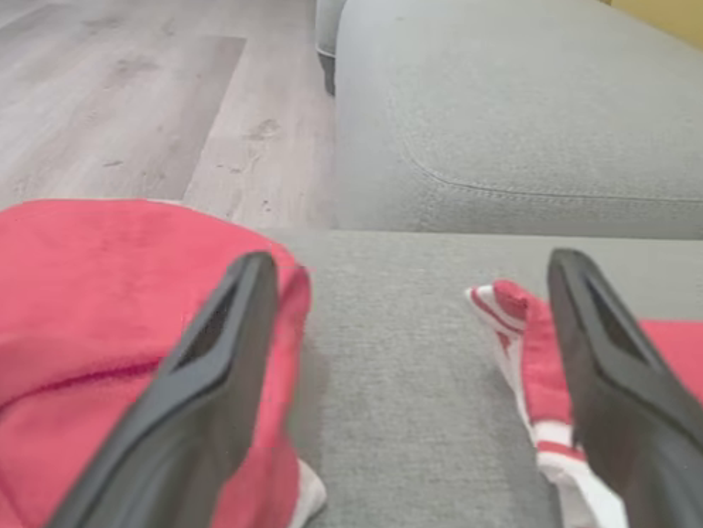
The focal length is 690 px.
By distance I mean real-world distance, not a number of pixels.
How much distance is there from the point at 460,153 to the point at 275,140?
922mm

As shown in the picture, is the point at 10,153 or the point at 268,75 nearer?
the point at 10,153

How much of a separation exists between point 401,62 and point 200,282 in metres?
0.601

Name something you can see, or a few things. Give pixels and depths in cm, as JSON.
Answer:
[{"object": "grey seat", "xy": [579, 130], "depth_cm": 59.2}]

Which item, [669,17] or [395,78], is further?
[669,17]

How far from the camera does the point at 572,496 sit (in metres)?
0.199

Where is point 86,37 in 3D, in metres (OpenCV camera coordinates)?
(-0.767, -0.661, 2.030)

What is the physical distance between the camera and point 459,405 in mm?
244

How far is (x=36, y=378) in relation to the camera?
179 mm

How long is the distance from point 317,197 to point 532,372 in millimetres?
1033

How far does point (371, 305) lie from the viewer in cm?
30.0

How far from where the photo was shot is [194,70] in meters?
1.826

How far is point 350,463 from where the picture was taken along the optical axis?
0.219 meters

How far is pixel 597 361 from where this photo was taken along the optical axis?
0.079 metres

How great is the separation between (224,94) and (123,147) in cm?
39.5

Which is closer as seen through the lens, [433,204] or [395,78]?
[433,204]

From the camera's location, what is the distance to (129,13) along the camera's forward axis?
2.336 metres

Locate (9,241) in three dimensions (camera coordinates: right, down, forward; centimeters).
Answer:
(-12.6, -0.9, 26.5)
